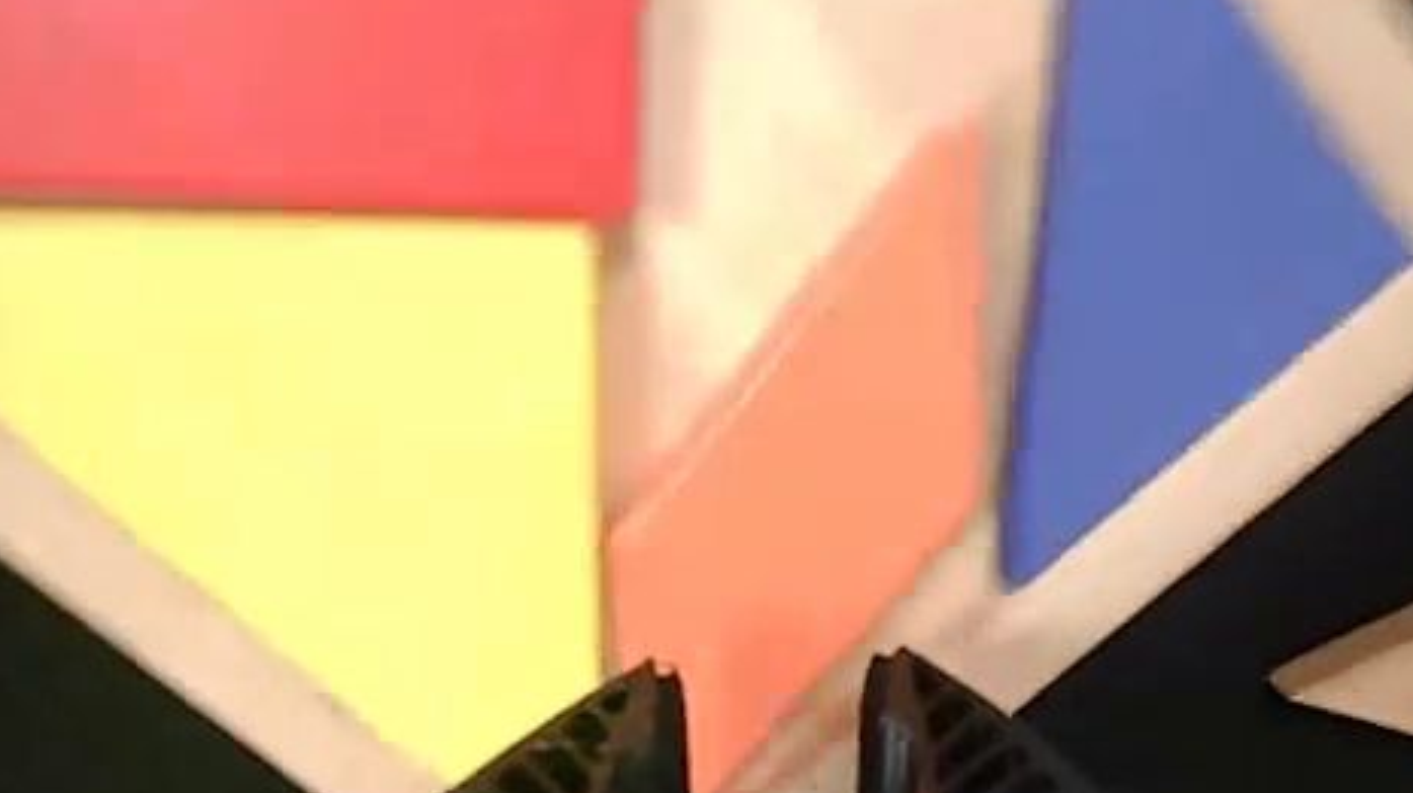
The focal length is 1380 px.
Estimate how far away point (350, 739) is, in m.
0.143
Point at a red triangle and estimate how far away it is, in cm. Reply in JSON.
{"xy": [299, 16], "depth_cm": 11.9}
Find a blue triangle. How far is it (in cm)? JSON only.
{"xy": [1186, 217], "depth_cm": 13.0}
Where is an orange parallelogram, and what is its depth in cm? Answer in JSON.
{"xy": [821, 469], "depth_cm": 13.7}
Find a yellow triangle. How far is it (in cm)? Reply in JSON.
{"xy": [268, 457], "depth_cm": 13.1}
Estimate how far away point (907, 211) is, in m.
0.129
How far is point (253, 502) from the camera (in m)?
0.133
